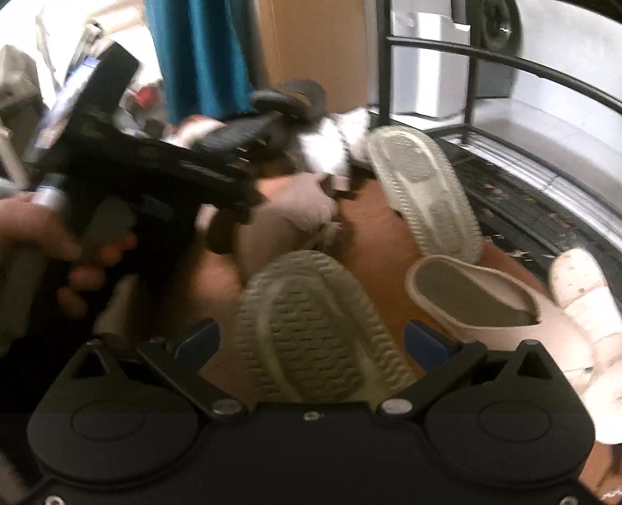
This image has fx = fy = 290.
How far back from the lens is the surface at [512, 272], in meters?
Roughly 0.323 m from the viewpoint.
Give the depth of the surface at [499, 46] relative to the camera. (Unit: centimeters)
Estimated at 89.4 cm.
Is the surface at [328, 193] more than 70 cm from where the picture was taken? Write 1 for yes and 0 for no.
0
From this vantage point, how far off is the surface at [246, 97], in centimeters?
The camera is 71.3 cm from the surface at [246, 97].
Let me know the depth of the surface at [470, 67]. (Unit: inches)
Depth: 19.4 in.
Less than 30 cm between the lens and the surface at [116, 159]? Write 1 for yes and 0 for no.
1
